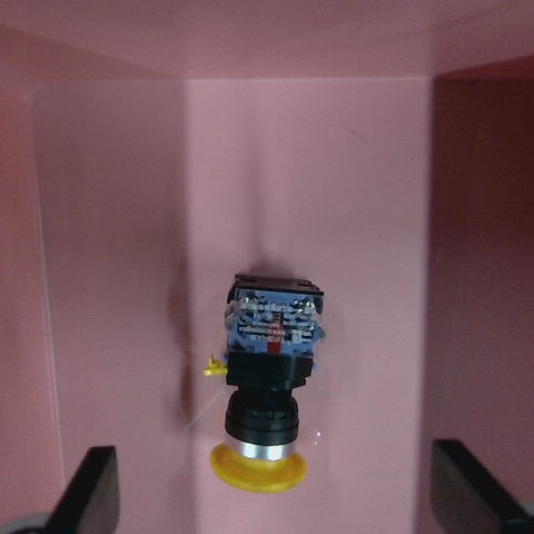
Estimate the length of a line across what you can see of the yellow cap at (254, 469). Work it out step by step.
True span ≈ 3.6 cm
Endpoints: (211, 464), (304, 476)
Span in pixels = √((304 − 211)² + (476 − 464)²) = 94 px
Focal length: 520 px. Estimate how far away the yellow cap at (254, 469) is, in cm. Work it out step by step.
Depth = focal length × true span / span in pixels = 520 × 3.6 / 94 = 19.9 cm
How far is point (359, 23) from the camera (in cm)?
14.6
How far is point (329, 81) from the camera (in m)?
0.20
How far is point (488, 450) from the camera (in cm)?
23.0
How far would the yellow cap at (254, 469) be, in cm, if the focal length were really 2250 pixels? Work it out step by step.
Depth = focal length × true span / span in pixels = 2250 × 3.6 / 94 = 86.2 cm
